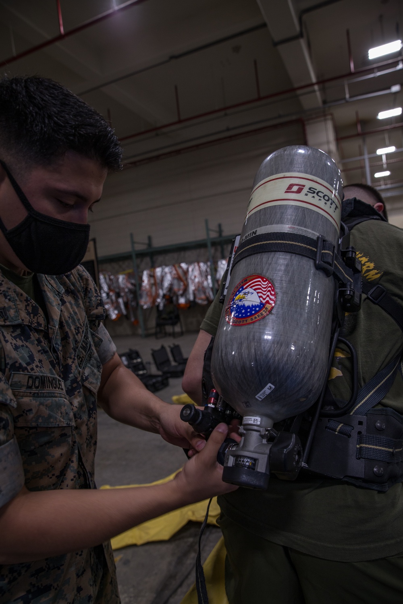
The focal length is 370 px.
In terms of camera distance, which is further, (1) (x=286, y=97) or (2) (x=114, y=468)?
(1) (x=286, y=97)

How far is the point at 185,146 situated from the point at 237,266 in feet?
28.3

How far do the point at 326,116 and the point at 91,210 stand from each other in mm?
7583

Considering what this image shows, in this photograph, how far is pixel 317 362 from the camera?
2.51 feet

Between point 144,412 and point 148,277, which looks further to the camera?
point 148,277

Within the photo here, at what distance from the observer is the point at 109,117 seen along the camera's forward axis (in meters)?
7.75

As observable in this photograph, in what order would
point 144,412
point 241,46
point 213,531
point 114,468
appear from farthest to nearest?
point 241,46 > point 114,468 > point 213,531 > point 144,412

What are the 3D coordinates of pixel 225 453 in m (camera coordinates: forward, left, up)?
(0.74, -0.05, -0.30)

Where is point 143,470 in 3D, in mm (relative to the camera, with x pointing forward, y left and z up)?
(2779, 440, -1271)

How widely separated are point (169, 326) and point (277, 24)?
6.42 metres

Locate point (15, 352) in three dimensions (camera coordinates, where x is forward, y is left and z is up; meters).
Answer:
(0.76, 0.39, -0.10)

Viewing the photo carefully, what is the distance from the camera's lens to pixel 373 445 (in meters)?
0.86

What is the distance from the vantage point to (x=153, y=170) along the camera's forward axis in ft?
29.9

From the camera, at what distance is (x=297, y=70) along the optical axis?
579 cm

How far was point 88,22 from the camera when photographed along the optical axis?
153 inches

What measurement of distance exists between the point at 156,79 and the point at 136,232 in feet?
12.0

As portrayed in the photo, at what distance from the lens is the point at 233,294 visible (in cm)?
88

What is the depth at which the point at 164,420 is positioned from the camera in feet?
3.55

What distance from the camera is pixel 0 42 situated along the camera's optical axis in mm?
5363

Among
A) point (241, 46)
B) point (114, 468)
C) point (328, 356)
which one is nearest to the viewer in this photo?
point (328, 356)

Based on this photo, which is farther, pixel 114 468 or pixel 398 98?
pixel 398 98

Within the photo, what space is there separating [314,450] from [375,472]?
137 mm

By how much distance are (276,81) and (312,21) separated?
167cm
